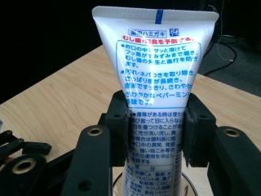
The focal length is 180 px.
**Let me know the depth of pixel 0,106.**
0.420 m

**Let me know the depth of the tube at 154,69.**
0.084 m

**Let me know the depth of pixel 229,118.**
0.301 m

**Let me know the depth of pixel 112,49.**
0.088 m

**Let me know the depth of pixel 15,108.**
0.408 m

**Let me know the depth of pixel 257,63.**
1.341 m

